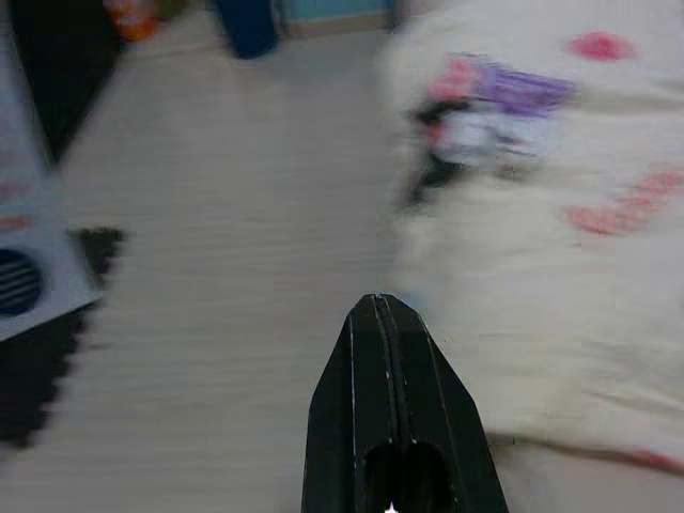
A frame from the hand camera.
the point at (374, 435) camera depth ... 67 millimetres
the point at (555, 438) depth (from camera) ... 343 millimetres
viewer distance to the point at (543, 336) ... 368 millimetres
